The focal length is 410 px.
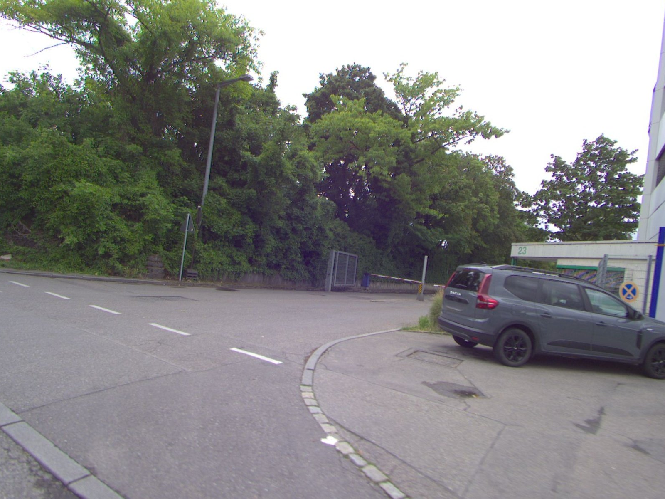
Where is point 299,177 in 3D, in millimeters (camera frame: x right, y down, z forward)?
(-1570, -3241, 19232)

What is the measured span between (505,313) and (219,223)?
43.9ft

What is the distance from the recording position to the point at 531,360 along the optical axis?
7.76m

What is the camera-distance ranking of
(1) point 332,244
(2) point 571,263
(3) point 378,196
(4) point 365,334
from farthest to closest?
1. (3) point 378,196
2. (1) point 332,244
3. (2) point 571,263
4. (4) point 365,334

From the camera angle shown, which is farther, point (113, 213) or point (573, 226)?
point (573, 226)

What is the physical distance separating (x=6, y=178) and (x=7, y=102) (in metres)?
3.72

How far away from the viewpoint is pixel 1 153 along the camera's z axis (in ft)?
42.3

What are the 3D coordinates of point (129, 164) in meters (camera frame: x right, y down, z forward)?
(-7.83, -3.16, 15.79)

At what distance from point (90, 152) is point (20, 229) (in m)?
3.28

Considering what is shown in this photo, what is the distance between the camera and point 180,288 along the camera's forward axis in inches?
555

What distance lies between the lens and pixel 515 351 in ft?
22.5

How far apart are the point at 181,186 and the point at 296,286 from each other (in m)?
7.95

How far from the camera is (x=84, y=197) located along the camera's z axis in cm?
1299

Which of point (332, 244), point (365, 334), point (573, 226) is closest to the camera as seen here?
point (365, 334)

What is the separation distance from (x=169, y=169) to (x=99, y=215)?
5.54 metres

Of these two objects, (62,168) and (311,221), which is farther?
(311,221)

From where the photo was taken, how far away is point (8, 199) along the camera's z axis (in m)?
13.3

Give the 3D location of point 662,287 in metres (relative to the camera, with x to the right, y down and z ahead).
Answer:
(7.94, 0.89, 9.92)

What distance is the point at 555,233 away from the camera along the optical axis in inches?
1292

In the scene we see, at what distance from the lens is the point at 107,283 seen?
12.8 metres

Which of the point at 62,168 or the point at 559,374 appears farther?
the point at 62,168

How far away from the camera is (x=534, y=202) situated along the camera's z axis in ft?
112

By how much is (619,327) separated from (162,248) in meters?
14.8
